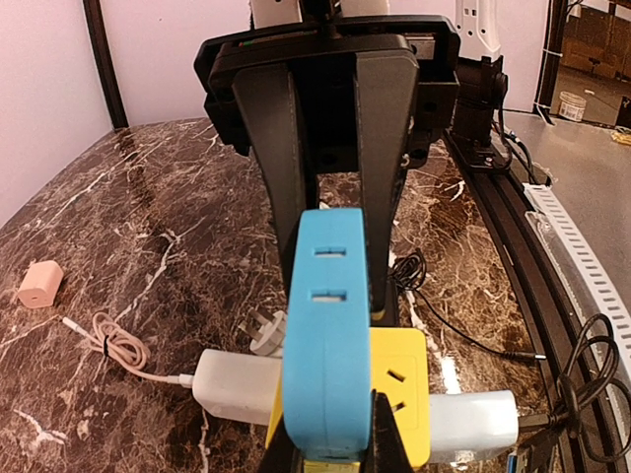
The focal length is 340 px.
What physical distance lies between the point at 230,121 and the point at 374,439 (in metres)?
0.121

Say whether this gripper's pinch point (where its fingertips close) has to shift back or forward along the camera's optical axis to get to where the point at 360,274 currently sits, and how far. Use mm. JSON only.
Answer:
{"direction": "back", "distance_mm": 21}

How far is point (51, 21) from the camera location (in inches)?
18.23

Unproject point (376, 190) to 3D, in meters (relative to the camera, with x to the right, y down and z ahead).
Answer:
(0.019, -0.013, 0.090)

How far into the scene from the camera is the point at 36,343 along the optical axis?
0.237m

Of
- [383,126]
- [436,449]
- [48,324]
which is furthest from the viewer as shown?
[48,324]

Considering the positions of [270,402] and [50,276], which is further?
[50,276]

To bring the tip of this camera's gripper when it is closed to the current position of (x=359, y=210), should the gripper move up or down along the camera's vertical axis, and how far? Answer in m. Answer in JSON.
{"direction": "up", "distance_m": 0.061}

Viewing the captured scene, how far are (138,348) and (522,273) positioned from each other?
0.343 metres

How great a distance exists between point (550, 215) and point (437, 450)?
0.346 m

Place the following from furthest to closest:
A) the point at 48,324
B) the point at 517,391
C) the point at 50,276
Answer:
1. the point at 50,276
2. the point at 48,324
3. the point at 517,391

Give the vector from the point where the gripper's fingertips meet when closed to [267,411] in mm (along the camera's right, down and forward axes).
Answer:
(-20, 21, 41)

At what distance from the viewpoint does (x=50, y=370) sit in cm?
21.7

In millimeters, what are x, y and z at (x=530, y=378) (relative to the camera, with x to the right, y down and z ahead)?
(163, 102, 194)

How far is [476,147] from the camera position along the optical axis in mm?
444

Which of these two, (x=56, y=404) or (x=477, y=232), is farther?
(x=477, y=232)

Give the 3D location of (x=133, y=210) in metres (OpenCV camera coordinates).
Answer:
(-0.224, -0.036, 0.398)

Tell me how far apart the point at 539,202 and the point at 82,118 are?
2.883ft

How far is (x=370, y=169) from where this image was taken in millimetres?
90

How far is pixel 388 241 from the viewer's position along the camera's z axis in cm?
9.0

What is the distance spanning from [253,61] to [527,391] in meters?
0.256

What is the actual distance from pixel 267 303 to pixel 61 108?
65.5 cm

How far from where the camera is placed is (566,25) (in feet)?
1.500

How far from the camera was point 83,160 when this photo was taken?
0.560 m

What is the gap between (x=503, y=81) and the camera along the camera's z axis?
376 millimetres

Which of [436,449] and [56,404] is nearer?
[436,449]

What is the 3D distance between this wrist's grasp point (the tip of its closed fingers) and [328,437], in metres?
0.038
